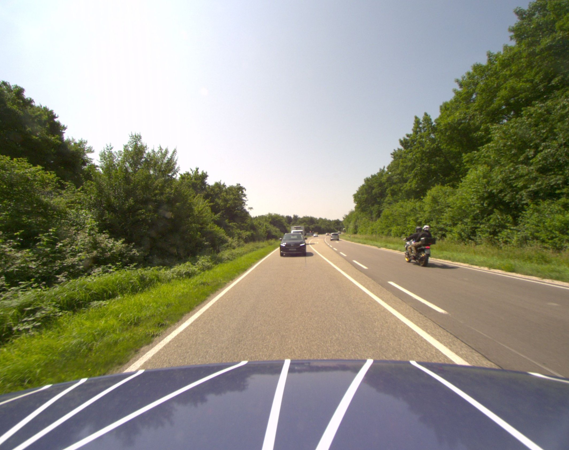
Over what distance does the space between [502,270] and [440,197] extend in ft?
45.8

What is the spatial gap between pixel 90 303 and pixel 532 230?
18.7m

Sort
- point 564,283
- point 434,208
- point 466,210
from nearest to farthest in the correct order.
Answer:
point 564,283, point 466,210, point 434,208

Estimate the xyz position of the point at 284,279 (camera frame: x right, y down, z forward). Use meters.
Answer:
(-0.02, 2.03, 8.95)

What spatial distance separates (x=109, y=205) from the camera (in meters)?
12.1

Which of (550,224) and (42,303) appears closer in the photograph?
(42,303)

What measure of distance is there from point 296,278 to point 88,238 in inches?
317

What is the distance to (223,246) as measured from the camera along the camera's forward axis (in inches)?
876

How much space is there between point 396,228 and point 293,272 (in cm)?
2498

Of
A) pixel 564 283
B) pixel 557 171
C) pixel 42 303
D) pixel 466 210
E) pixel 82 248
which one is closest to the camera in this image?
pixel 42 303

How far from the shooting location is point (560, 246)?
34.3 ft

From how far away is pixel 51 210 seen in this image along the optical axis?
9.28 meters

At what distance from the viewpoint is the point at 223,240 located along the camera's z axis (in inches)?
1037

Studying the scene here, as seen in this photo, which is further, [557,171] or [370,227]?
[370,227]

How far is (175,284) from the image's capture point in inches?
325

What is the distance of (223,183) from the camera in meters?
47.2

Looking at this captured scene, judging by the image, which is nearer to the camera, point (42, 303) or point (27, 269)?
point (42, 303)

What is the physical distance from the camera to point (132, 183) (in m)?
13.6

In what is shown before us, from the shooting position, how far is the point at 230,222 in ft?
140

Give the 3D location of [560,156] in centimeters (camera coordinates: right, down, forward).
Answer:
(1409, -344, 1242)

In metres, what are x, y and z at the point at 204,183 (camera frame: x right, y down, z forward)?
(-11.36, -5.74, 34.99)

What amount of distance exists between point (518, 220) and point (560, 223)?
457 cm

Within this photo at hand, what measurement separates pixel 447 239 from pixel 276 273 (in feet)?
21.4
